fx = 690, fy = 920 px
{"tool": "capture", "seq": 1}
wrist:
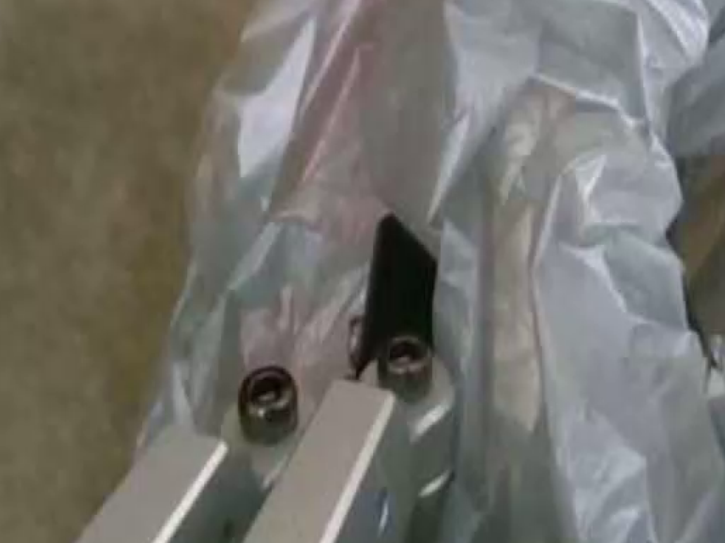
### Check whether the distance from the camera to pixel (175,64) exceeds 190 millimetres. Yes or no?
yes

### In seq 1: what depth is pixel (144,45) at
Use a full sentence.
Pixel (144,45) is at a depth of 363 millimetres.

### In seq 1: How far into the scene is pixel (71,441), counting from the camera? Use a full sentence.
The camera is separated from pixel (71,441) by 312 millimetres.

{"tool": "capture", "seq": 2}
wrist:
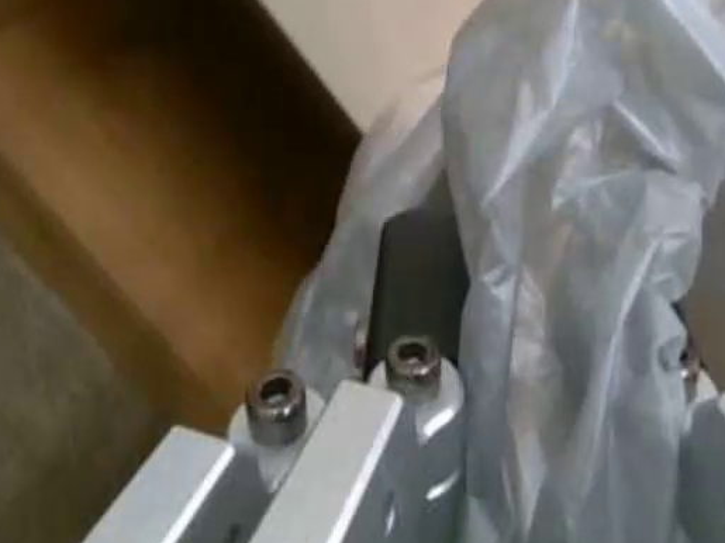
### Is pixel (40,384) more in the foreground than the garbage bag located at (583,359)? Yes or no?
no

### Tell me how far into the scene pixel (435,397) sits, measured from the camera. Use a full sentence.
The distance between the camera and pixel (435,397) comes out to 96 millimetres.

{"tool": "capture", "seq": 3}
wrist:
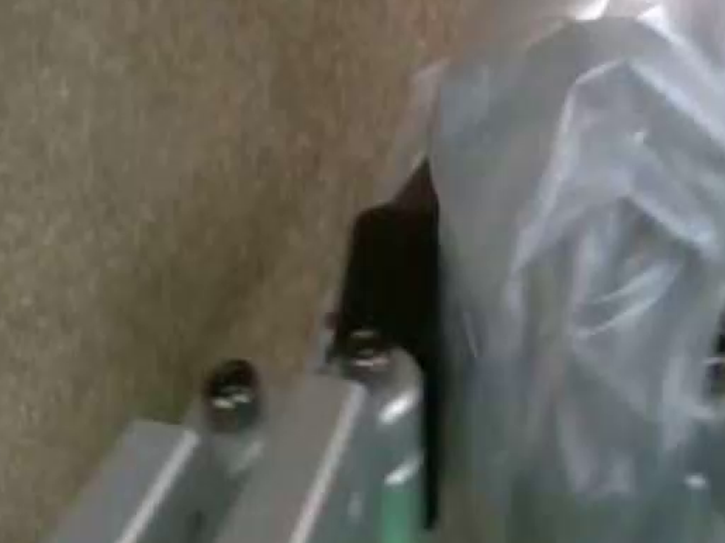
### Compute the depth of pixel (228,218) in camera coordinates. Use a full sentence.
In this image, the depth of pixel (228,218) is roughly 349 millimetres.

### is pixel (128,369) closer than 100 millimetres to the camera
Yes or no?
no

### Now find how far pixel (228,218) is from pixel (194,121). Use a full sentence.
Pixel (194,121) and pixel (228,218) are 40 millimetres apart.

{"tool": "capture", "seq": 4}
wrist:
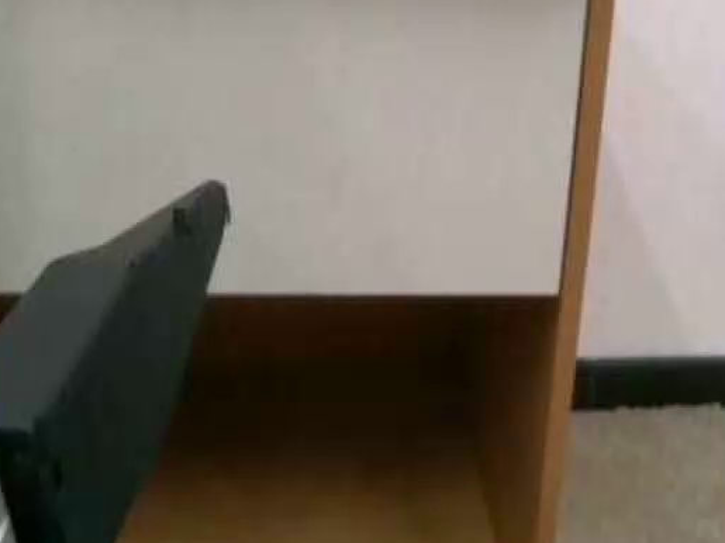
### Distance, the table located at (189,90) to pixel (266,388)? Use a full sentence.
Taking depth into account, the table located at (189,90) and pixel (266,388) are 392 millimetres apart.

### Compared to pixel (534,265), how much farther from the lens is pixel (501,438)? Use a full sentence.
Depth-wise, pixel (501,438) exceeds pixel (534,265) by 161 millimetres.

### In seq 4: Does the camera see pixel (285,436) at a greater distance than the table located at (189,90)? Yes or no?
yes

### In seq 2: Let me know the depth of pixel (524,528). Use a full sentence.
Judging by eye, pixel (524,528) is 95 millimetres from the camera.

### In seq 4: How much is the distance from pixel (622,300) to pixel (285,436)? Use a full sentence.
The distance from pixel (622,300) to pixel (285,436) is 368 millimetres.

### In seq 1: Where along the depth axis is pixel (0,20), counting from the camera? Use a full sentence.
Looking through the camera, pixel (0,20) is about 350 millimetres away.

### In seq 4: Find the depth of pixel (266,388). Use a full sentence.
Pixel (266,388) sits 680 millimetres from the camera.

